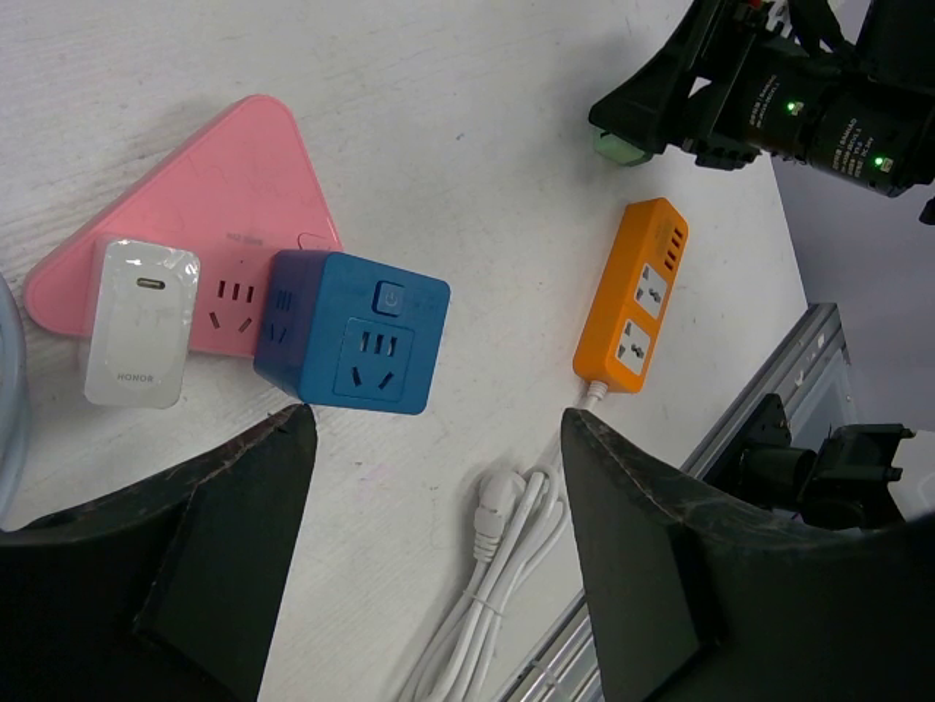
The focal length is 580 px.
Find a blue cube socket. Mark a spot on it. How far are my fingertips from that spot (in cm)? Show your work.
Where the fingertips would meet: pixel (435, 421), depth ≈ 14.9 cm
Blue cube socket: pixel (352, 325), depth ≈ 22.2 cm
Forward = object depth − fingertip depth = 22.2 − 14.9 = 7.3 cm
Right of the fingertips ≈ -3.5 cm
Down from the fingertips ≈ -2.9 cm
Total distance = √(forward² + right² + down²) = √(7.3² + (-3.5)² + (-2.9)²) = 8.6 cm
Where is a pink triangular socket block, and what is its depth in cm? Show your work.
Location: (235, 198)
Edge pixels: (136, 184), (258, 332)
Apparent span = √((258 − 136)² + (332 − 184)²) = 192 px
True span ≈ 7.7 cm
Depth = focal length × true span / apparent span = 580 × 7.7 / 192 = 23.3 cm
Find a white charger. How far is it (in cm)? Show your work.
Location: (140, 307)
Edge pixels: (128, 405), (150, 244)
Apparent span = √((150 − 128)² + (405 − 244)²) = 162 px
True span ≈ 5.4 cm
Depth = focal length × true span / apparent span = 580 × 5.4 / 162 = 19.3 cm
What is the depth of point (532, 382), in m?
0.413
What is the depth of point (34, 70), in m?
0.239
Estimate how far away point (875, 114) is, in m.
0.303
